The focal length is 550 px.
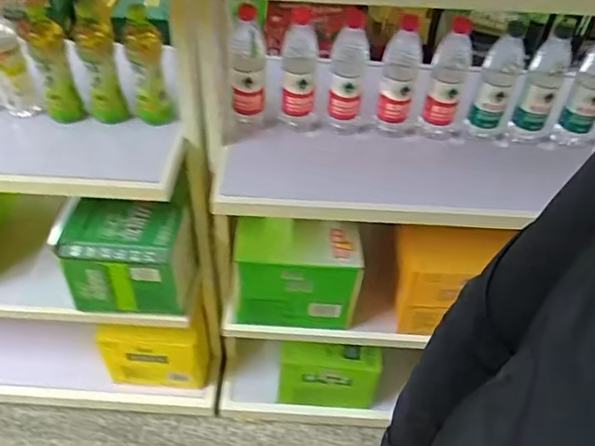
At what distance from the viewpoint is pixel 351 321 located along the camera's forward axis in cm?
117.7

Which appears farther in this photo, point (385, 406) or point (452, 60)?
point (385, 406)

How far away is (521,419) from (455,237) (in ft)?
2.710

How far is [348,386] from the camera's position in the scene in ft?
4.553

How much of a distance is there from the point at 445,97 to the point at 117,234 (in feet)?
2.224

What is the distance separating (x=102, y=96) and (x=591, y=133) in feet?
3.114

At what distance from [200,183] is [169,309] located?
27.7 cm

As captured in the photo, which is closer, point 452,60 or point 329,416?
point 452,60

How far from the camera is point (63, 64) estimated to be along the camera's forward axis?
100.1cm

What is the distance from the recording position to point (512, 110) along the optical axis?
1.052 metres

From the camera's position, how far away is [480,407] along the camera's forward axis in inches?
10.38

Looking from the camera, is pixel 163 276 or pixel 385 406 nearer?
pixel 163 276

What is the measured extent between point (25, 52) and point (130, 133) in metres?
0.233

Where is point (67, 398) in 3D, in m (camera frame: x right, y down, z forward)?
(-0.617, 0.470, 1.482)

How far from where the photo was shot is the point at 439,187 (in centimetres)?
115.6

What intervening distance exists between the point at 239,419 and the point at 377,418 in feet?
1.224

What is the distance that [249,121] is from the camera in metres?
1.060

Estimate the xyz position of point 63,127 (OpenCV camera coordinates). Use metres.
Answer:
(-0.457, -0.186, 1.074)

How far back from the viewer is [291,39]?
3.164 ft

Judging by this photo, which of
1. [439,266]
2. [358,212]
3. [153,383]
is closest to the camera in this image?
[358,212]

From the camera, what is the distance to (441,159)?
1113 millimetres

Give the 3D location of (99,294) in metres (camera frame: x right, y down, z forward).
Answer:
(-0.399, 0.145, 1.110)

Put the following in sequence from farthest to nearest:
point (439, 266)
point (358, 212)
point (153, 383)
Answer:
point (153, 383) → point (439, 266) → point (358, 212)
